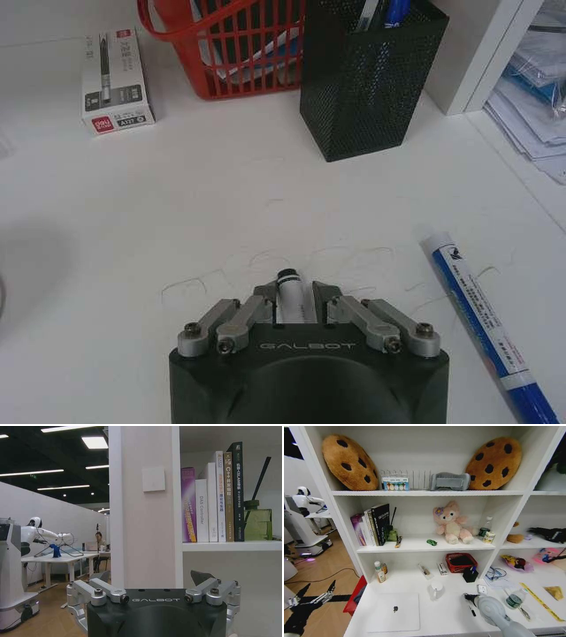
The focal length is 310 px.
Input: Estimate how far from the lens the black cap located at (287, 274) is. Answer in a sentence.
Output: The camera is separated from the black cap located at (287, 274) by 192 mm.
Input: Can you tell me which is farther away, the spot at pixel (510, 80) or the spot at pixel (59, 325)? Answer in a sentence.
Output: In this photo, of the spot at pixel (510, 80) and the spot at pixel (59, 325), the more distant one is the spot at pixel (510, 80).
Input: What's farther from the viewpoint: the spot at pixel (256, 253) or the spot at pixel (413, 149)? Answer in a sentence.
Output: Of the spot at pixel (256, 253) and the spot at pixel (413, 149), the more remote from the camera is the spot at pixel (413, 149).
Input: the depth at the spot at pixel (245, 258)? Answer in a sentence.
Output: The camera is separated from the spot at pixel (245, 258) by 214 mm.
Input: Distance of the spot at pixel (356, 258) from the lens? Answer in a sentence.
Output: From the viewpoint of this photo, the spot at pixel (356, 258) is 214 mm away.
Input: distance from camera to the spot at pixel (60, 258)? Answer in a sentence.
Output: The depth of the spot at pixel (60, 258) is 218 mm.
Input: How far apart, point to point, are the spot at pixel (510, 80) and the black cap located at (287, 274)? Answer in a sentence.
Output: Measured in 3D, the distance from the spot at pixel (510, 80) to the black cap located at (287, 274) is 282 mm.
Input: In three-dimensional space, how far apart are the spot at pixel (59, 325) and the spot at pixel (256, 253)? Answer in a sentence.
Output: The real-world distance between the spot at pixel (59, 325) and the spot at pixel (256, 253) is approximately 136 mm.
